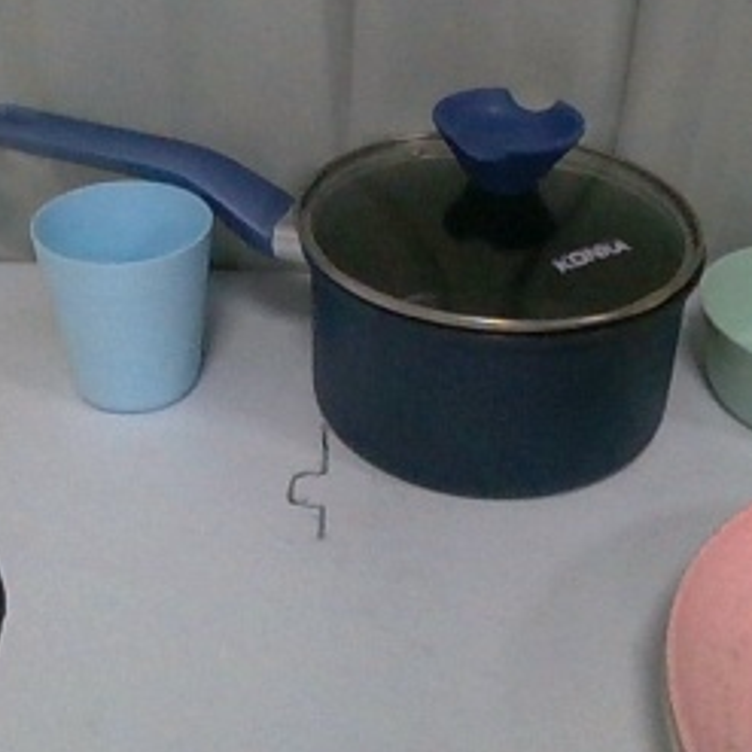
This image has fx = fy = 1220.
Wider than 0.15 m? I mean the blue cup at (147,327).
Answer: Nope.
